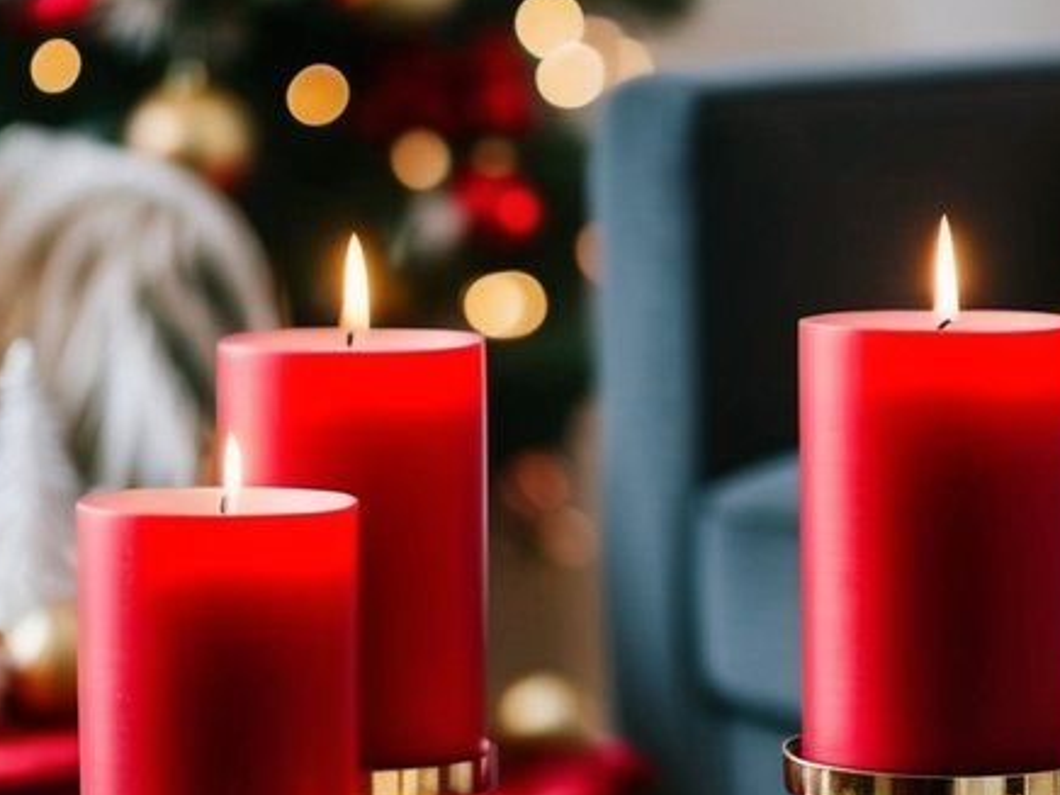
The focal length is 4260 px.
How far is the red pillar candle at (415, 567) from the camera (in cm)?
148.7
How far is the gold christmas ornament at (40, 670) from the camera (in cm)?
270.9
